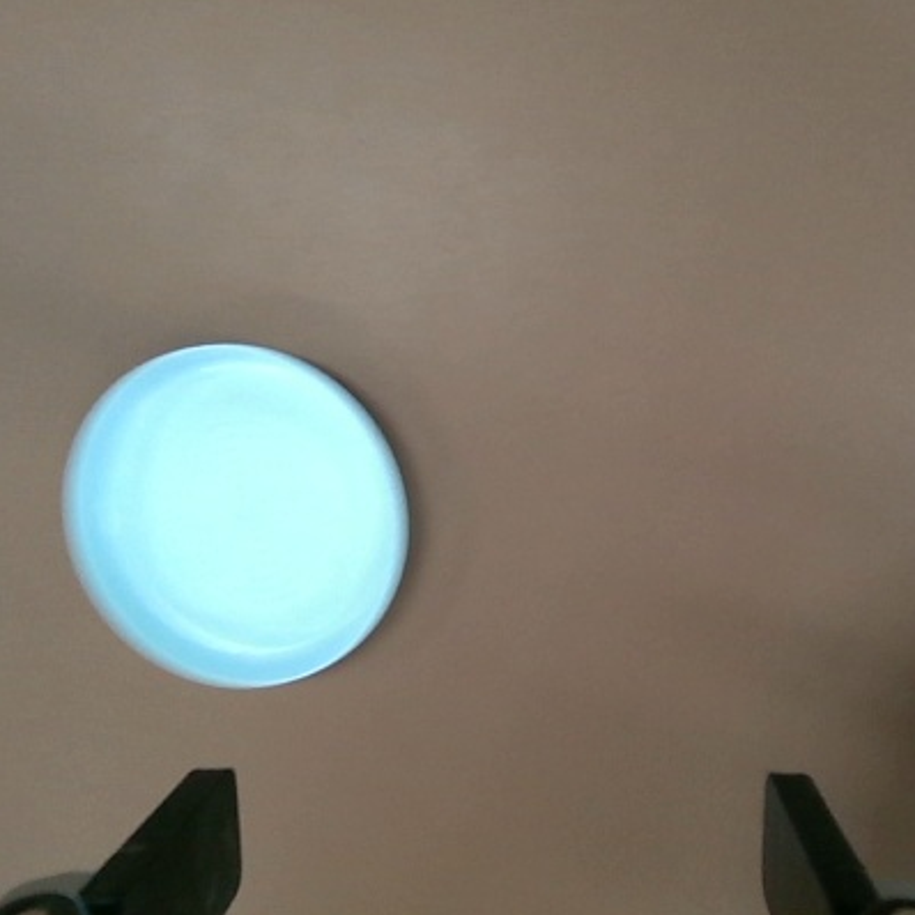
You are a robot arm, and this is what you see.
Q: would 22 cm of forward travel leave the gripper short of the blue plate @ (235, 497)
Yes or no?
A: Yes
Q: Horizontal and vertical move so the jaws point at the blue plate in cm?
A: Left by 16.5 cm, up by 2.8 cm
